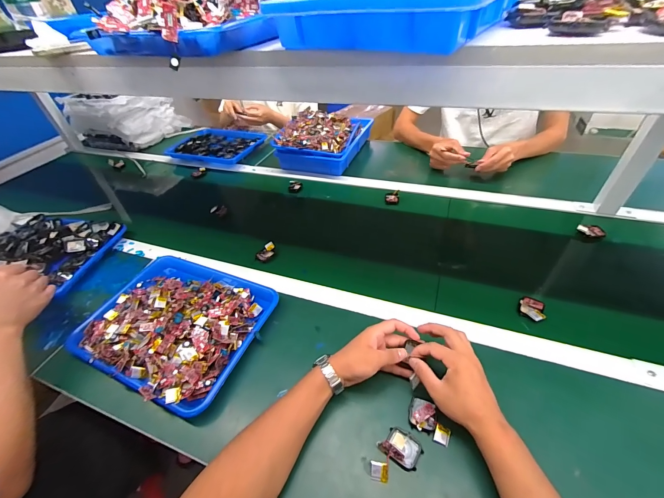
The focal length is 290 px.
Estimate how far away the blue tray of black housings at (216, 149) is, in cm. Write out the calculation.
Edge pixels: (165, 153), (267, 137)
Actual size ≈ 40.8 cm
Size in pixels = √((267 - 165)² + (153 - 137)²) = 103 px
Depth = focal length × actual size / size in pixels = 290 × 40.8 / 103 = 114.9 cm
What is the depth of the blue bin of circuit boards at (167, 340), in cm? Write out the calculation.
Edge pixels: (209, 267), (128, 388)
Actual size ≈ 28.0 cm
Size in pixels = √((209 - 128)² + (388 - 267)²) = 146 px
Depth = focal length × actual size / size in pixels = 290 × 28.0 / 146 = 55.6 cm
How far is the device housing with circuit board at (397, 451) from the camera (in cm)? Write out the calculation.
Edge pixels: (380, 441), (415, 469)
Actual size ≈ 6.1 cm
Size in pixels = √((415 - 380)² + (469 - 441)²) = 45 px
Depth = focal length × actual size / size in pixels = 290 × 6.1 / 45 = 39.3 cm
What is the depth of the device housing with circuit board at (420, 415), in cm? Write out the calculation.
Edge pixels: (421, 398), (421, 431)
Actual size ≈ 4.7 cm
Size in pixels = 431 - 398 = 33 px
Depth = focal length × actual size / size in pixels = 290 × 4.7 / 33 = 41.3 cm
